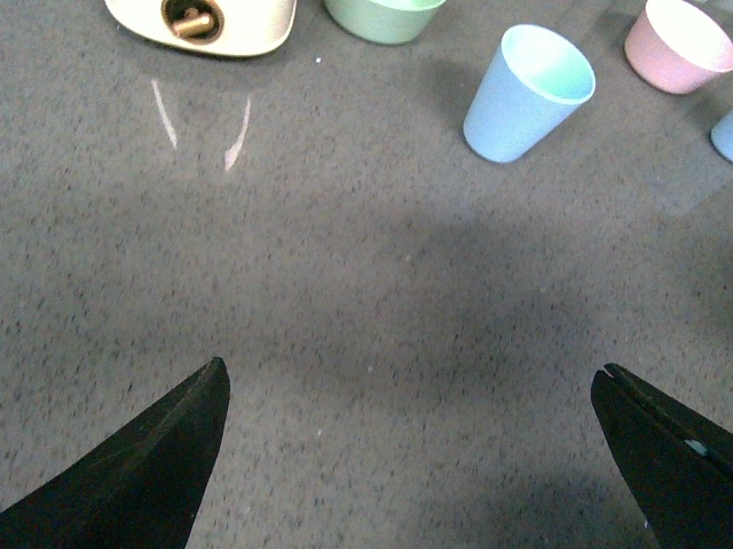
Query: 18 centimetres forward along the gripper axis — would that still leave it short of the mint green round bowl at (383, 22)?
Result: Yes
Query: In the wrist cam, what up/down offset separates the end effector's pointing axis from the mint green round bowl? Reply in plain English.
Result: Looks like 6.7 centimetres up.
